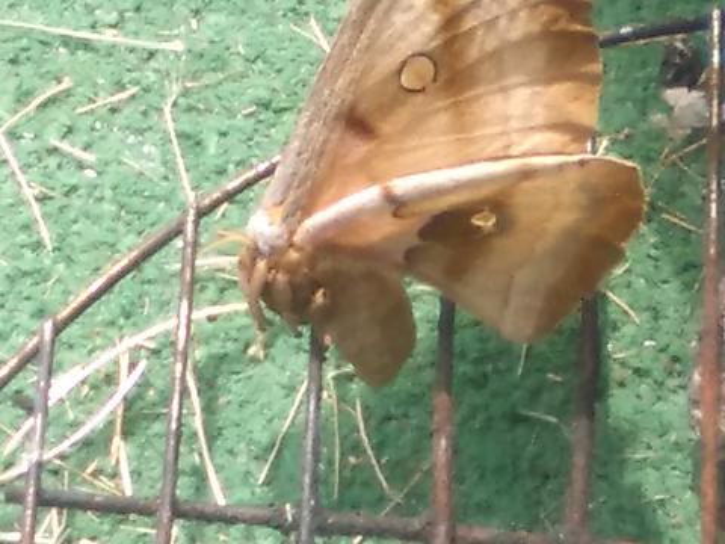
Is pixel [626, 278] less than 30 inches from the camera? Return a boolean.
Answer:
True
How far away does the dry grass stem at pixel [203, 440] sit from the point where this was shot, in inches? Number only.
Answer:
17.2
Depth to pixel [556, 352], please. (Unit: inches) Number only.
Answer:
17.0
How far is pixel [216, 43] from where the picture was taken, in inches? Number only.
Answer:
18.1
